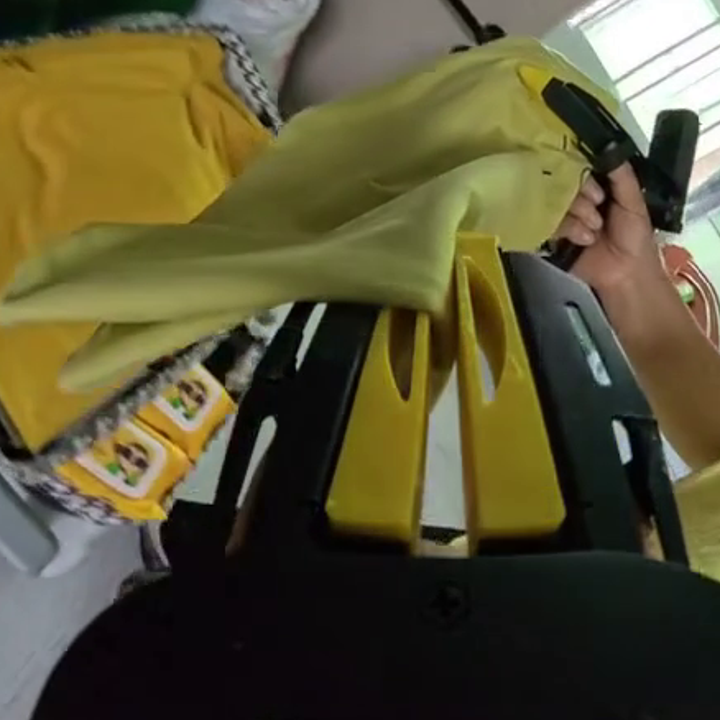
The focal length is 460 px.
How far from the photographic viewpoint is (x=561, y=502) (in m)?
0.07

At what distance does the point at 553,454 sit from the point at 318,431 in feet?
0.13

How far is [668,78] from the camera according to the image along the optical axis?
2.73 meters

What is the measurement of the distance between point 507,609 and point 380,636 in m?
0.01

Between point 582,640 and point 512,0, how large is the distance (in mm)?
1059

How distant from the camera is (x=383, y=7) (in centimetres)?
86.9

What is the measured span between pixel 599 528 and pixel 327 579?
3.9 centimetres

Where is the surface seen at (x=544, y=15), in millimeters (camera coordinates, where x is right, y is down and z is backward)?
(363, -690, -714)

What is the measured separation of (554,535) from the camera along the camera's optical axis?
2.57 inches

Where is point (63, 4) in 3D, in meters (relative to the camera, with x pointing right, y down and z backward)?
(-0.378, -0.380, -0.385)

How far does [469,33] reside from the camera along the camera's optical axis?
0.80 metres

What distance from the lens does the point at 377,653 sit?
0.05 meters

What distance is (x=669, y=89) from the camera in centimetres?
277.2

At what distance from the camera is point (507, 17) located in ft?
2.46

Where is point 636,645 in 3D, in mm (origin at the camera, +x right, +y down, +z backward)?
(31, 37, -46)

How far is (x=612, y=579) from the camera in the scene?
0.05 meters
